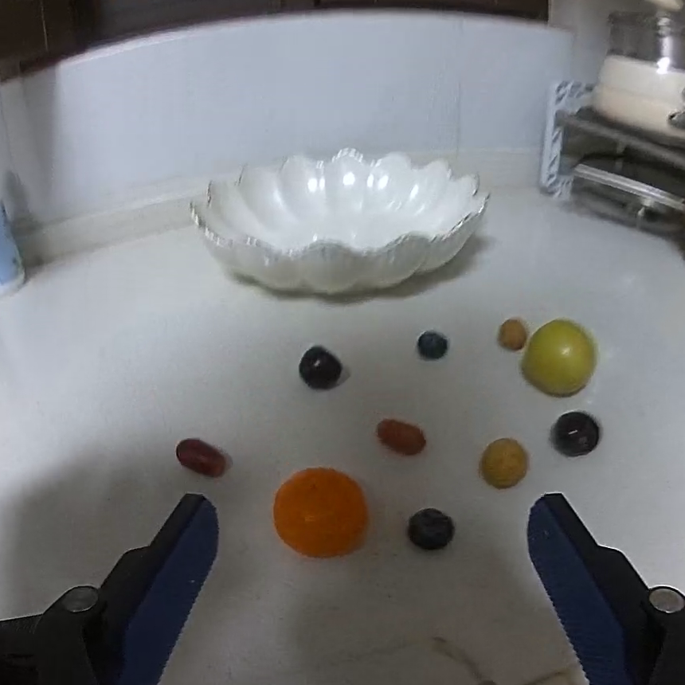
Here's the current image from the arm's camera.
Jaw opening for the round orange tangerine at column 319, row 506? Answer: About 4.4 centimetres.
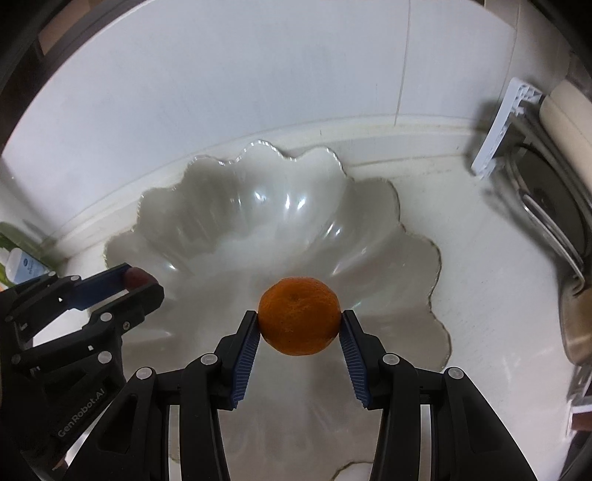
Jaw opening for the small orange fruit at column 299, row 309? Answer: About 4.1 centimetres.
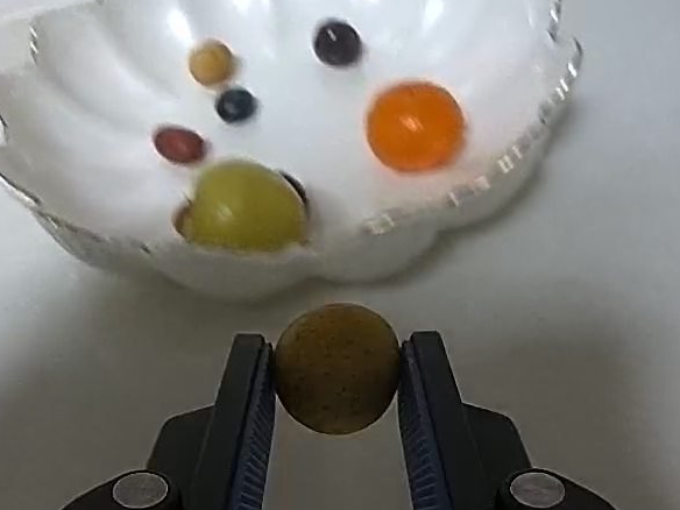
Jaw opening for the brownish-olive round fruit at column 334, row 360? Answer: About 2.1 centimetres.
